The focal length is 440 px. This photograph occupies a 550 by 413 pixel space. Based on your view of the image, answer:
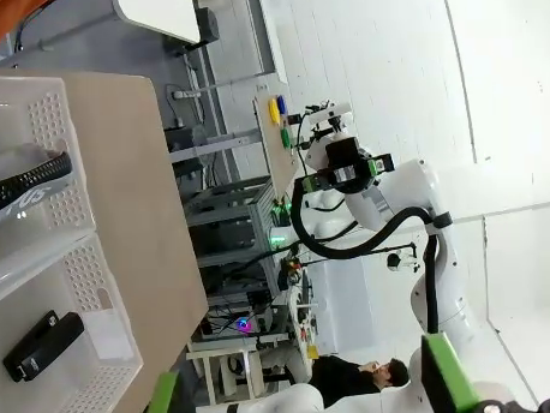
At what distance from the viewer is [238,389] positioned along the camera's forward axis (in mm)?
2963

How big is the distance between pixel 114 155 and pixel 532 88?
393.8cm

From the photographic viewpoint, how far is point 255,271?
280.6cm

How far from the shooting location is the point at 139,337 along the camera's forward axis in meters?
0.743

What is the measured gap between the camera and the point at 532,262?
3.836 m

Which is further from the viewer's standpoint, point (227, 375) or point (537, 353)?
point (537, 353)

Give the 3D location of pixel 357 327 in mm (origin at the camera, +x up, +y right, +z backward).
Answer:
(-713, 486, -2487)

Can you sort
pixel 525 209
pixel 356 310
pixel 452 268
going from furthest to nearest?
1. pixel 525 209
2. pixel 356 310
3. pixel 452 268

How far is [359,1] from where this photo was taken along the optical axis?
3.653 metres

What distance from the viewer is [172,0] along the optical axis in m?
1.174

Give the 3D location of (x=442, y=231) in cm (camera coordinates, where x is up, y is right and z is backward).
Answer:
(-4.4, 32.0, -79.2)

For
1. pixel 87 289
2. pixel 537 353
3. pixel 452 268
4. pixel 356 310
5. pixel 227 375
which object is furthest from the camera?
pixel 537 353

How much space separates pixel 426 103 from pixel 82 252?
3.711 m

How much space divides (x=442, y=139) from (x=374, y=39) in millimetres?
1113

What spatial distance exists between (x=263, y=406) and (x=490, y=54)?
12.361 ft

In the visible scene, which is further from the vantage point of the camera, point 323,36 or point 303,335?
point 323,36

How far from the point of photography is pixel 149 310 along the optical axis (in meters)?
0.803

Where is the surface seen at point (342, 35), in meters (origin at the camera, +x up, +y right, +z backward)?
(1.568, 0.602, -3.751)

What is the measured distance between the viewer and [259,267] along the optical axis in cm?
276.7

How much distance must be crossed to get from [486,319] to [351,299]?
243.9 cm

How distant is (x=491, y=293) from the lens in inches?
157.52

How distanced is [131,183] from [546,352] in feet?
12.815
